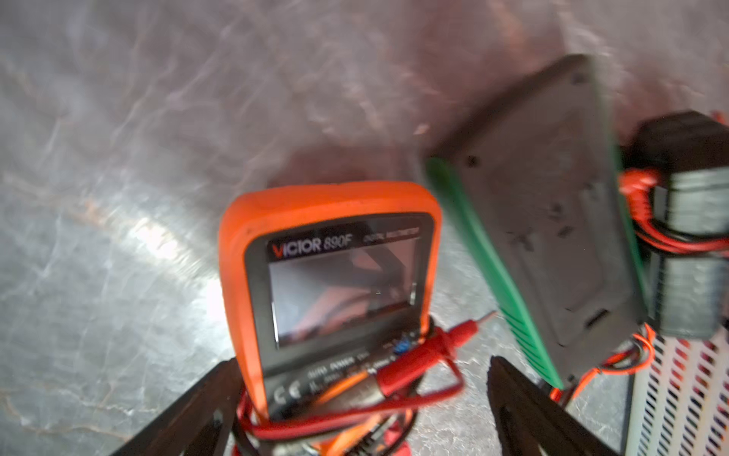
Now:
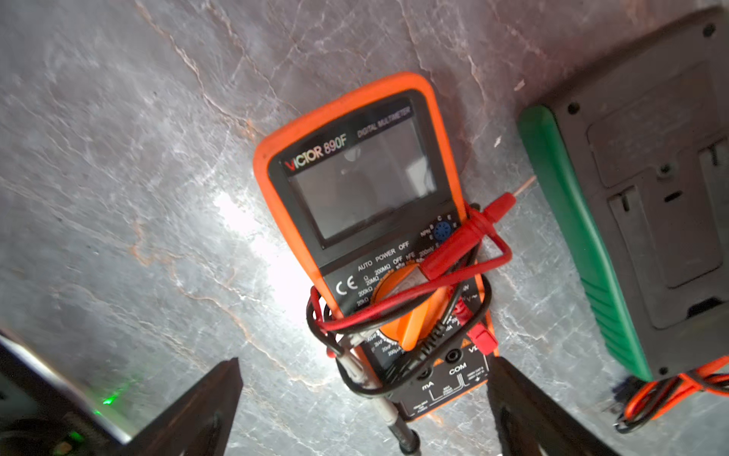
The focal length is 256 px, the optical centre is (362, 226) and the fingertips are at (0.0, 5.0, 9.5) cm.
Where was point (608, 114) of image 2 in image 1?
[504, 163]
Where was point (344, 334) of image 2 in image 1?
[270, 443]
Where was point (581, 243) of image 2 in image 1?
[494, 281]
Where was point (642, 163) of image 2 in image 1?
[536, 206]
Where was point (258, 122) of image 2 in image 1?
[104, 203]
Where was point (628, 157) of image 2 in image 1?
[524, 202]
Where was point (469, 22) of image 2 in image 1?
[358, 65]
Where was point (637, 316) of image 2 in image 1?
[547, 339]
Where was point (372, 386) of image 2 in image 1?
out of view
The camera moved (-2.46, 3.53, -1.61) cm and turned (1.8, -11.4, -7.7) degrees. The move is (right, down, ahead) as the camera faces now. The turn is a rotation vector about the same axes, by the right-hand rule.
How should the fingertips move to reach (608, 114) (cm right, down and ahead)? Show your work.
In image 1: (504, 163)
Lens distortion: small
With the camera's turn undone = (504, 163) rotated by (-1.8, 11.4, 7.7) degrees = (587, 189)
Disparity in y = 189 - 114 = 75 px
Pixels from centre = 189 - 226 = -37 px
Depth = (focal length * move down - pixels from centre * move ahead) / disparity = (256 * 3.53 - (-37) * (-1.61)) / 75 = (903.68 - 59.57) / 75 = 844.11 / 75 = 11.3 cm
Right of the camera ≈ 10.9 cm
Down from the camera ≈ -4.6 cm
From the fingertips = (right, down, depth) - fingertips = (10.9, -4.6, 11.3) - (0.0, 5.0, 9.5) = (10.9, -9.6, 1.8) cm
Would closing now pinch that exact spot? no
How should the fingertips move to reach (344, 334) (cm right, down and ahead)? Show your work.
In image 1: (270, 443)
Lens distortion: small
With the camera's turn undone = (270, 443) rotated by (-1.8, 11.4, 7.7) degrees = (295, 433)
Disparity in y = 433 - 334 = 99 px
Pixels from centre = 433 - 226 = 207 px
Depth = (focal length * move down - pixels from centre * move ahead) / disparity = (256 * 3.53 - 207 * (-1.61)) / 99 = (903.68 - (-333.27)) / 99 = 1236.95 / 99 = 12.5 cm
Right of the camera ≈ -0.9 cm
Down from the camera ≈ 4.9 cm
From the fingertips = (right, down, depth) - fingertips = (-0.9, 4.9, 12.5) - (0.0, 5.0, 9.5) = (-0.9, -0.1, 3.0) cm
Would closing now pinch that exact spot? no
